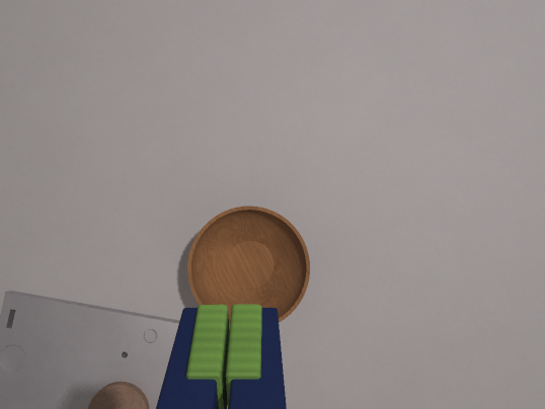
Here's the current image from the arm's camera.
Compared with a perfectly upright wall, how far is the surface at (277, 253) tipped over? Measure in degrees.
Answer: 51 deg
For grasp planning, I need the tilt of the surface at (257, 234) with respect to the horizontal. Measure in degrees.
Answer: 41 deg
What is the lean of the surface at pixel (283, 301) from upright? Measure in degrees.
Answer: 35 deg
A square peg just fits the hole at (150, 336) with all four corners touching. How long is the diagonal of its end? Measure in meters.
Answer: 0.010 m
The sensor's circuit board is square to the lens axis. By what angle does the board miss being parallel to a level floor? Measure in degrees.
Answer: 3 deg
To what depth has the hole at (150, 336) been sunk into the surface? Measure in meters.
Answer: 0.004 m
